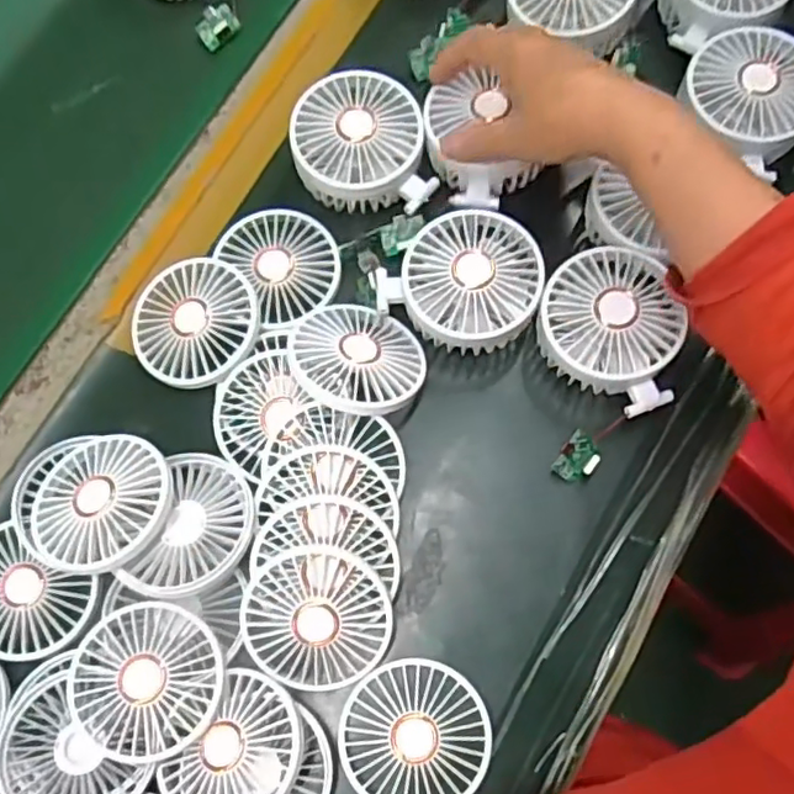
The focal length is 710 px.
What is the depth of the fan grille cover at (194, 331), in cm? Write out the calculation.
Edge pixels: (194, 257), (194, 390)
True size ≈ 8.8 cm
Size in pixels = 390 - 257 = 133 px
Depth = focal length × true size / size in pixels = 710 × 8.8 / 133 = 47.0 cm
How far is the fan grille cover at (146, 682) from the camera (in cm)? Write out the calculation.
Edge pixels: (147, 601), (147, 764)
True size ≈ 9.5 cm
Size in pixels = 764 - 601 = 163 px
Depth = focal length × true size / size in pixels = 710 × 9.5 / 163 = 41.4 cm
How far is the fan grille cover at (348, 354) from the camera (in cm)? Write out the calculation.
Edge pixels: (288, 360), (426, 360)
True size ≈ 8.7 cm
Size in pixels = 426 - 288 = 138 px
Depth = focal length × true size / size in pixels = 710 × 8.7 / 138 = 44.8 cm
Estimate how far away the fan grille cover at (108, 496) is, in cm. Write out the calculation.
Edge pixels: (32, 504), (170, 504)
True size ≈ 8.3 cm
Size in pixels = 170 - 32 = 138 px
Depth = focal length × true size / size in pixels = 710 × 8.3 / 138 = 42.7 cm
